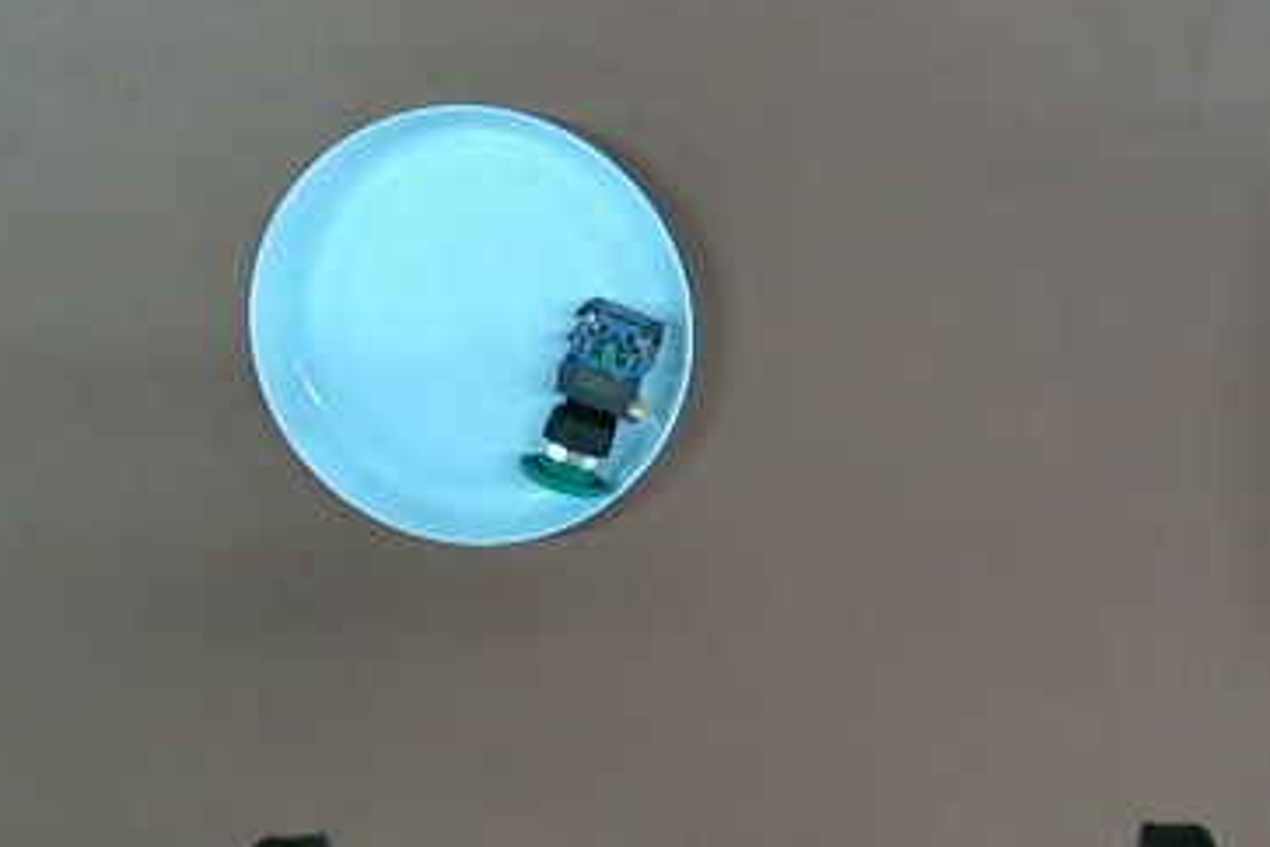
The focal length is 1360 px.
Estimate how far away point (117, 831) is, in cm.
61.4
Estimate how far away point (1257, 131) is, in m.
0.559
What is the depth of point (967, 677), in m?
0.598
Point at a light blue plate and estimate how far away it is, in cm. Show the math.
Pixel: (435, 253)
Edge pixels: (271, 225), (675, 426)
Size in the image = sqrt((675 - 271)^2 + (426 - 225)^2) = 451 px
Real size: about 18.6 cm
Distance = focal length * real size / size in the image = 1360 * 18.6 / 451 = 56.1 cm
